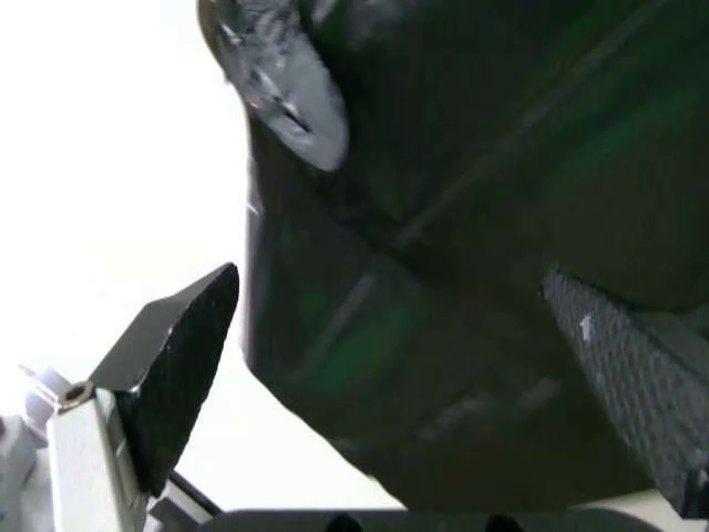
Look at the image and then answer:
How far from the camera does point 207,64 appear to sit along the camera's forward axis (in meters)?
0.209

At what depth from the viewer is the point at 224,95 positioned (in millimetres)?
215

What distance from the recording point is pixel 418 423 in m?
0.269
